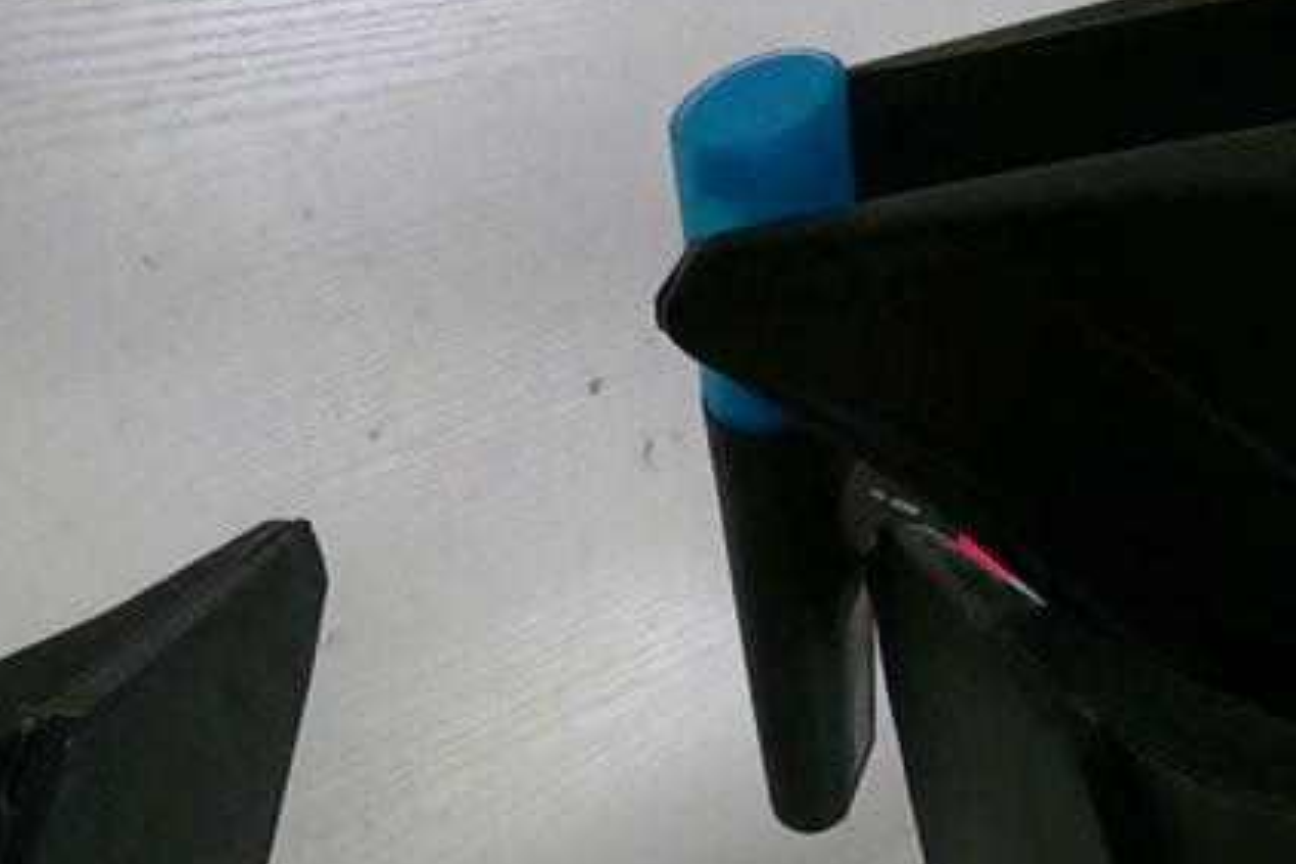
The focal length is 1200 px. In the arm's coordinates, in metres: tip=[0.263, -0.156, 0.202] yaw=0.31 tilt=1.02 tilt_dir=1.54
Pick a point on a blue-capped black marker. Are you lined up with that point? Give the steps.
Blue-capped black marker: at (761, 136)
Where the gripper would land if lowered straight down: (267, 506)
Gap right in the picture ≈ -0.005 m (measured parallel to the ground, though from here the point appears right of the landing spot)
Gap up in the picture ≈ 0.040 m
Picture right, in the arm's axes = (cos(yaw), sin(yaw)) = (cos(0.31), sin(0.31)) = (0.952, 0.305)
Picture up, in the arm's axes = (-sin(yaw), cos(yaw)) = (-0.305, 0.952)
Move = gap right * picture right + gap up * picture up = -0.005 * (0.952, 0.305) + 0.040 * (-0.305, 0.952) = (-0.017, 0.037) m
New position = tip + move = (0.263, -0.156) + (-0.017, 0.037) = (0.246, -0.119) m
Length of the move = sqrt((-0.017)^2 + 0.037^2) = 0.041 m
Lined up (within 0.02 m)? 0.041 >= 0.02, so no
